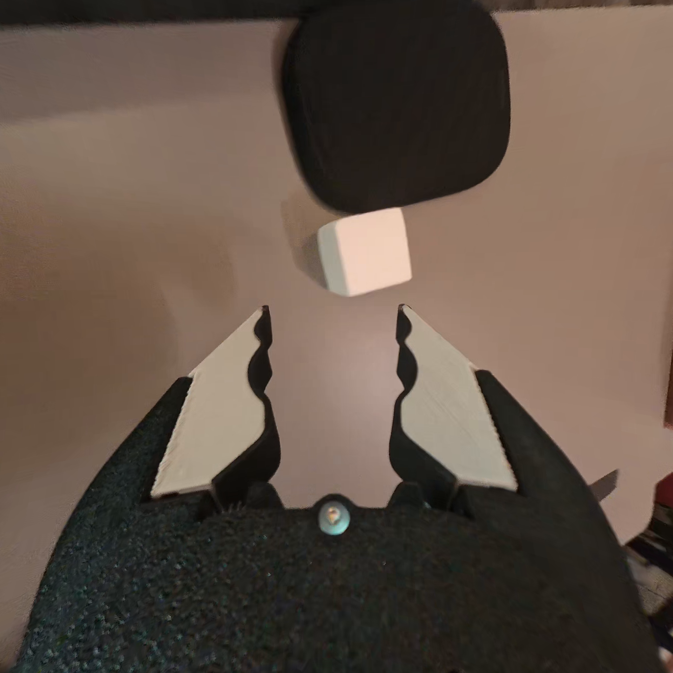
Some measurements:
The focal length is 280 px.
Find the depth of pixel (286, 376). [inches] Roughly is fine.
About 9 inches
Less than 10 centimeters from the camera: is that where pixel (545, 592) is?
Yes
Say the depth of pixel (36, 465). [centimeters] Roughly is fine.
About 19 centimeters
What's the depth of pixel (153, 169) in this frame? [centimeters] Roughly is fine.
About 18 centimeters
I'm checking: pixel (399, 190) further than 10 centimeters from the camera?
Yes
